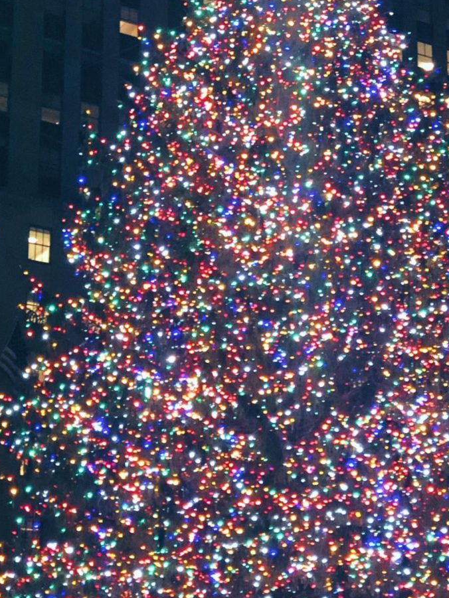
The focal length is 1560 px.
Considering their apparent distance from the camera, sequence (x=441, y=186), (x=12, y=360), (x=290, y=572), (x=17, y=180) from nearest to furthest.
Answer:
(x=290, y=572) → (x=441, y=186) → (x=12, y=360) → (x=17, y=180)

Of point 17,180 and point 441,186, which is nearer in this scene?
point 441,186

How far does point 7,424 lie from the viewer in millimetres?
32171

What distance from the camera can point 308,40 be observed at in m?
32.3

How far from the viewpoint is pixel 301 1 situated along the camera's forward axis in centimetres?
3292

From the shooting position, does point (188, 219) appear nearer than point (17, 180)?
Yes

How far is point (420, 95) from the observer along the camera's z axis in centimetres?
3202

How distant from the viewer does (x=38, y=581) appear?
99.1 ft

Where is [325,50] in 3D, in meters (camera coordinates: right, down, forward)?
(2.07, -5.11, 32.08)

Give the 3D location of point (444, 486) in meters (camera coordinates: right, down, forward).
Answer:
(3.90, 3.34, 27.60)

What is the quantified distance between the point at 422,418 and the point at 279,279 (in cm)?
367

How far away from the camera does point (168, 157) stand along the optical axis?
104 ft

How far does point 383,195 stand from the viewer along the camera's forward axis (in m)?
30.3

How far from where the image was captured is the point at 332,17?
32.8 m

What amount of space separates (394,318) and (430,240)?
219 centimetres

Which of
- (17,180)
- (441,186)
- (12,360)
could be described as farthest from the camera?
(17,180)

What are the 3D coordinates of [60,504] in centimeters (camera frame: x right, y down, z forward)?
(-315, 396, 3021)

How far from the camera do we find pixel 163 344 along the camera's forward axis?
1154 inches

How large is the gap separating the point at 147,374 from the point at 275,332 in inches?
99.7

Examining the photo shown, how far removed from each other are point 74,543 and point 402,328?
23.9 ft

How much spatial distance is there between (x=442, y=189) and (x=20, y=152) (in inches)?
1708

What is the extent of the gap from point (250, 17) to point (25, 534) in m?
11.8
